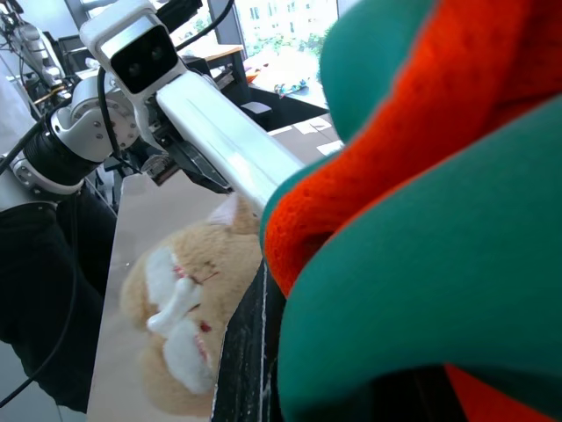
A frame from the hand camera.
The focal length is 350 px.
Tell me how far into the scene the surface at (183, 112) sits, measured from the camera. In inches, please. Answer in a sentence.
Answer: Along the camera's viewing axis, the surface at (183, 112) is 8.3 in out.
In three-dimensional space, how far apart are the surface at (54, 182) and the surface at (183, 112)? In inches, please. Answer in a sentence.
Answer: A string stretched from the surface at (54, 182) to the surface at (183, 112) would measure 7.5 in.
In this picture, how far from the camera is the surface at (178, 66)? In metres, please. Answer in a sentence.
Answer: The surface at (178, 66) has a depth from the camera of 0.234 m.
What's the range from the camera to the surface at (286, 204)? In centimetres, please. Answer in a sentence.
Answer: Seen from the camera, the surface at (286, 204) lies at a depth of 6.1 cm.
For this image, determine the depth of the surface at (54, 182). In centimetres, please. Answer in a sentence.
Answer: The camera sees the surface at (54, 182) at a depth of 32.2 cm.
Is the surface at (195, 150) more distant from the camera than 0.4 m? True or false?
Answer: false
